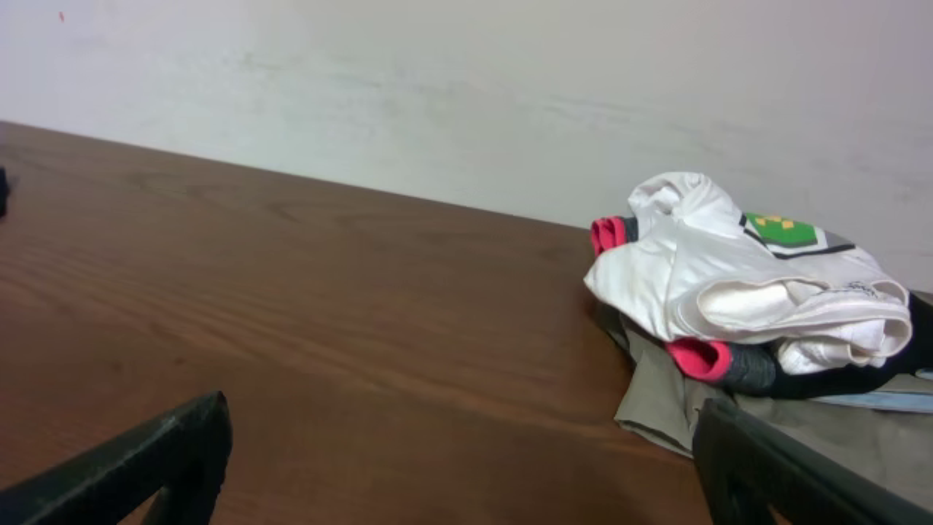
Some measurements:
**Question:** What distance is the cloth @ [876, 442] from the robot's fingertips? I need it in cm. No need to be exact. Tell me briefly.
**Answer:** The cloth @ [876, 442] sits 34 cm from the gripper's fingertips.

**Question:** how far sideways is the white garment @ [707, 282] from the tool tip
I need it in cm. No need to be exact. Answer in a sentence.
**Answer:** The lateral move that lines the hand up with the white garment @ [707, 282] is 17 cm to the right.

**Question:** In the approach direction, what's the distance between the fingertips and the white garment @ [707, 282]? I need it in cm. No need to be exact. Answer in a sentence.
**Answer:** The along-axis distance from the fingertips to the white garment @ [707, 282] works out to 23 cm.

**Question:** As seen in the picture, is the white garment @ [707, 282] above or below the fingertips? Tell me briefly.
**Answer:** In the picture, the white garment @ [707, 282] is above the fingertips.

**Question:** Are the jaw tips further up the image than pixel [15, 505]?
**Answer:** Yes.

